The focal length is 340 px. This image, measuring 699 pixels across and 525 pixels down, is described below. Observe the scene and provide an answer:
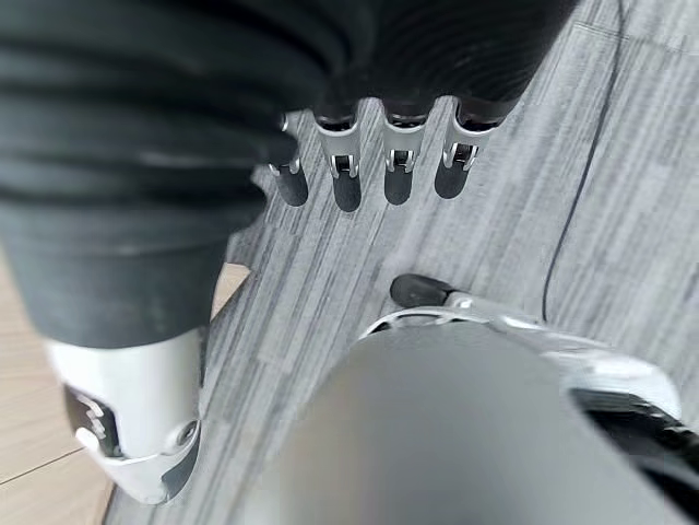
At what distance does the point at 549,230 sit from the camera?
22.67 inches

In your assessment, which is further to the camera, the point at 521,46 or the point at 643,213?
the point at 643,213

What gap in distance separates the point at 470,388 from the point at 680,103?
0.712m

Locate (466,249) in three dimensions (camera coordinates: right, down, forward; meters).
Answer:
(0.234, -0.051, 0.601)

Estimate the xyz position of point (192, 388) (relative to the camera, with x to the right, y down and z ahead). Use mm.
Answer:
(-31, 24, 76)

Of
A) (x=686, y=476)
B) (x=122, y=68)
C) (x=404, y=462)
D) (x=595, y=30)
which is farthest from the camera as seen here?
(x=595, y=30)

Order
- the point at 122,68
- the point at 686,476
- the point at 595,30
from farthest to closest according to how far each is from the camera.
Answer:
the point at 595,30 → the point at 686,476 → the point at 122,68

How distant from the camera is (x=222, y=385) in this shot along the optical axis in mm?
700

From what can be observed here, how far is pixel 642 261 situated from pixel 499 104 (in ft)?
2.115

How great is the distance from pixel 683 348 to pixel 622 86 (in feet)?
1.403

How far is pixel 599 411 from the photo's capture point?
8.9 cm

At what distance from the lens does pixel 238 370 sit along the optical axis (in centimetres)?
69.2

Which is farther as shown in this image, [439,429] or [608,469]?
[439,429]

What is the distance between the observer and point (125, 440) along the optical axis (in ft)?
0.229

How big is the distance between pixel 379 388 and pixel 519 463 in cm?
6.1

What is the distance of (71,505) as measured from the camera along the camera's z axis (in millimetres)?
592

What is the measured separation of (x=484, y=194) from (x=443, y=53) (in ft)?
1.910

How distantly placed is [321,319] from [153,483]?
0.572 metres

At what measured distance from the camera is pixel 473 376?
136 millimetres

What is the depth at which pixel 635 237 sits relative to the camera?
0.553 metres

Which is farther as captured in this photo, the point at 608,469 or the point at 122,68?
the point at 608,469

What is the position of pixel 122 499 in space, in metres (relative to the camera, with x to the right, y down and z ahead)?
(-0.458, 0.480, 0.753)

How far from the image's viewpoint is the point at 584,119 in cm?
55.7
